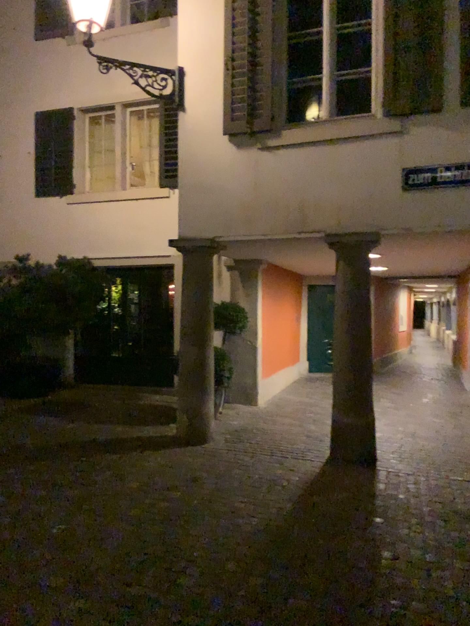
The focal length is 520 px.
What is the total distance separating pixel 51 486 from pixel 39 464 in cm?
52

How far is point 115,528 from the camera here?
135 inches

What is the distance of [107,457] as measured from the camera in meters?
4.87

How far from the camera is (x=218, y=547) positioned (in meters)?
3.21

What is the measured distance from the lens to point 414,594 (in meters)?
2.78

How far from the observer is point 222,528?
11.4 ft

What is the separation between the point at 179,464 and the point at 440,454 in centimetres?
248

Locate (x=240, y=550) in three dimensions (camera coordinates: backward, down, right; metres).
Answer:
(-3.18, 1.50, 0.04)

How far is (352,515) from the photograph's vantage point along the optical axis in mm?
3707

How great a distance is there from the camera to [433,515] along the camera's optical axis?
3.73 metres

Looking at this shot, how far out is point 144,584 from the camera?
2797 mm

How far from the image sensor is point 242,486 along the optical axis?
4211 mm

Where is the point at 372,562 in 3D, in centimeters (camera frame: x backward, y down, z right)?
(-308, 153, 82)

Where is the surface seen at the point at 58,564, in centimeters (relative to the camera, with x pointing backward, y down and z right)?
(-297, 149, -101)
